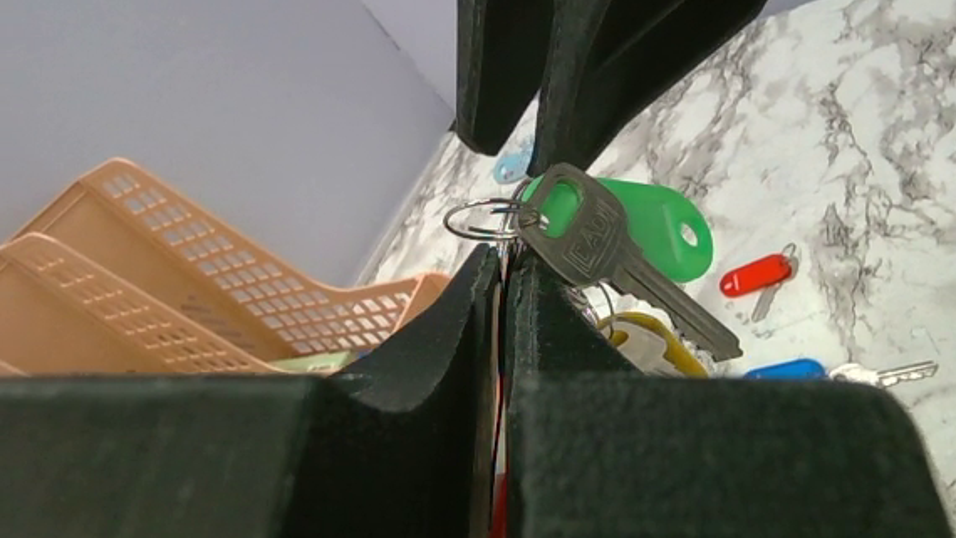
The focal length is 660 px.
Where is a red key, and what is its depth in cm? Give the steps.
Pixel: (765, 272)
Edges: (720, 289), (791, 262)
Apparent span = √((791 - 720)² + (289 - 262)²) = 76 px
Real span ≈ 4.9 cm
Distance = focal length × real span / apparent span = 660 × 4.9 / 76 = 42.6 cm
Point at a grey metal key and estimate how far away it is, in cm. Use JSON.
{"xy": [594, 250], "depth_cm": 12.2}
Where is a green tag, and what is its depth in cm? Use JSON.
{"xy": [668, 228], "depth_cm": 13.6}
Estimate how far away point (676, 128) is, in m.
0.62
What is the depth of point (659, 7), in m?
0.16
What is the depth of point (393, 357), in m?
0.08
